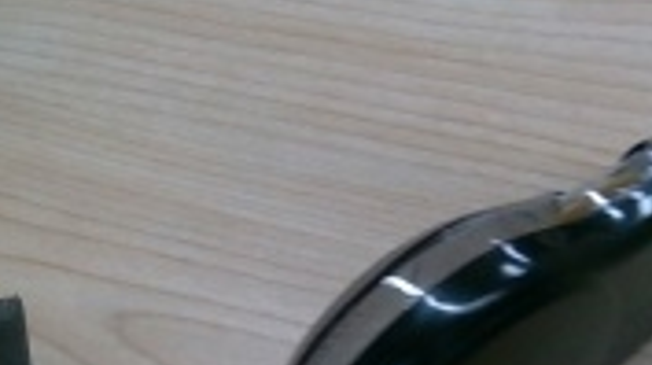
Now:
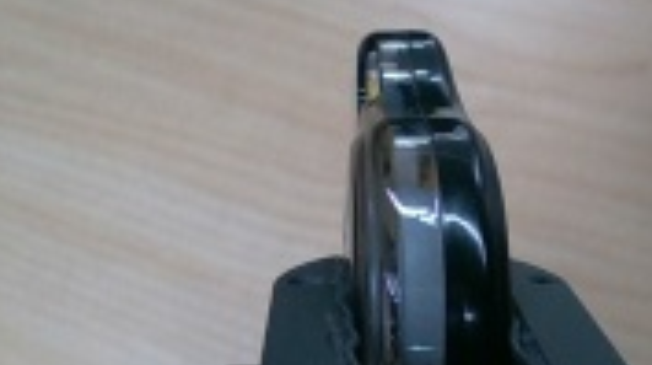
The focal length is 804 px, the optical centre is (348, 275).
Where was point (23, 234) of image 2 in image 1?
[153, 36]
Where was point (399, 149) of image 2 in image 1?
moved
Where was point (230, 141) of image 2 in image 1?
out of view
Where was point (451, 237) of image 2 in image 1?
moved
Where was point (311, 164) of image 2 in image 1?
out of view
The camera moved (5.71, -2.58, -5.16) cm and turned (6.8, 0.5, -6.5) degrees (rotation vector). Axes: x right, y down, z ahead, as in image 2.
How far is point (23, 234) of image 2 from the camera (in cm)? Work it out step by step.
In image 1: (153, 36)
Lens distortion: small
Corrected for the turn = (153, 36) rotated by (-6.8, -0.5, 6.5) degrees = (174, 116)
Parallax in x = 174 - 23 = 151 px
Pixels from centre = 174 - 348 = -174 px
Depth = (focal length * move right - pixels from centre * move ahead) / parallax = (804 * 5.71 - (-174) * (-5.16)) / 151 = (4590.84 - 897.84) / 151 = 3693 / 151 = 24.5 cm
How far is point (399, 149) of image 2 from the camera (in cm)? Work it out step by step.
In image 1: it moved, so can't triangulate
Estimated depth ≈ 9.3 cm
